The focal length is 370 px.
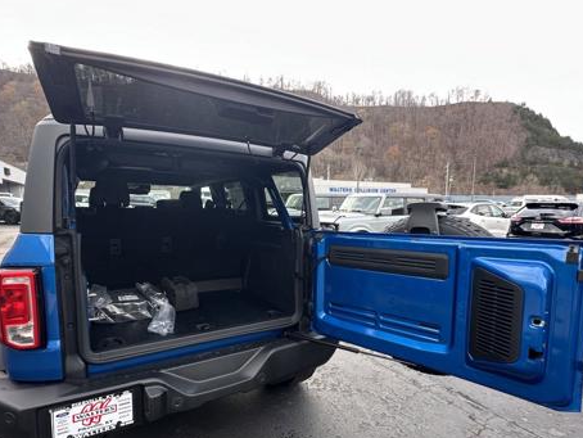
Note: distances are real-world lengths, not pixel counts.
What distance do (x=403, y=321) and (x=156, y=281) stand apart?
2.38 metres

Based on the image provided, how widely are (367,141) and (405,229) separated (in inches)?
3181

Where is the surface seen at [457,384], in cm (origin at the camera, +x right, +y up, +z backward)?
(149, -148, -317)

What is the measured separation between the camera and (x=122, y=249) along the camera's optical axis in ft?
11.0

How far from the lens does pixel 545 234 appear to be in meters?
10.5

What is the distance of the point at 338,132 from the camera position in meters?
2.34

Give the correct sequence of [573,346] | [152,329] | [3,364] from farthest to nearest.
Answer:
[152,329], [3,364], [573,346]

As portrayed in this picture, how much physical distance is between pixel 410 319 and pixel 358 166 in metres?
62.3

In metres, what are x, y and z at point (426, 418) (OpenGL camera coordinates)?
(1.01, -1.48, -2.62)

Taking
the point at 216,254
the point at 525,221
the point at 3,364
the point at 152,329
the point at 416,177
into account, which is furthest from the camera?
the point at 416,177

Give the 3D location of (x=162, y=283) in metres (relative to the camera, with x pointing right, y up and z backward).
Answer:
(-1.13, -0.57, -3.26)

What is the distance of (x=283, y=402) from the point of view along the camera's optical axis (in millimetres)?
2768

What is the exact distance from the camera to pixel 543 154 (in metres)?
78.7

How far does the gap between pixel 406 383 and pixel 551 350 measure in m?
2.01

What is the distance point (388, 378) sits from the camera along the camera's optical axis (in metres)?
3.31

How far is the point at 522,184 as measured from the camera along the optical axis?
66507 millimetres

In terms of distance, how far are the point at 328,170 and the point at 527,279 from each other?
172 ft

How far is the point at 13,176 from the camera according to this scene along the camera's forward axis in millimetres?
39734

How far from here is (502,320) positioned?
158cm

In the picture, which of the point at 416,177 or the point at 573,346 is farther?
the point at 416,177

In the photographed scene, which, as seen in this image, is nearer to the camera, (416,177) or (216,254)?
(216,254)

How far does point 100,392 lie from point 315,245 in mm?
1432

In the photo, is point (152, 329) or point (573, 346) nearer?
point (573, 346)
